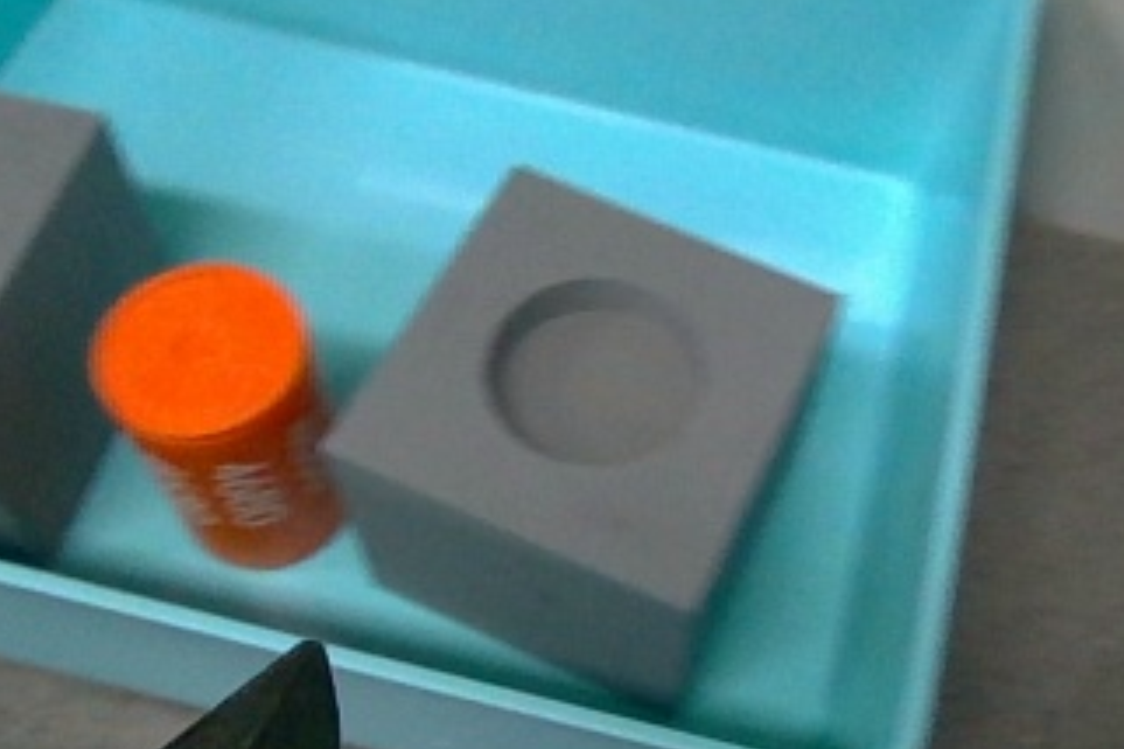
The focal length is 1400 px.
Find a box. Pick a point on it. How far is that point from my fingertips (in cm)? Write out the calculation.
Where the fingertips would meet: at (875, 680), depth ≈ 10.0 cm
Box: at (547, 463), depth ≈ 30.8 cm
Forward = object depth − fingertip depth = 30.8 − 10.0 = 20.8 cm
Right of the fingertips ≈ -5.6 cm
Down from the fingertips ≈ -0.1 cm
Straight-line distance = √(forward² + right² + down²) = √(20.8² + (-5.6)² + (-0.1)²) = 21.5 cm
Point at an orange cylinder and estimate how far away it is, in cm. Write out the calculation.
Location: (197, 358)
Opposite edges: (145, 458), (318, 372)
Size in pixels = √((318 − 145)² + (458 − 372)²) = 193 px
True size ≈ 4.2 cm
Depth = focal length × true size / size in pixels = 1400 × 4.2 / 193 = 30.5 cm
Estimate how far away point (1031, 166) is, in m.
0.46
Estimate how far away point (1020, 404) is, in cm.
42.8
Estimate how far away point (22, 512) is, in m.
0.34
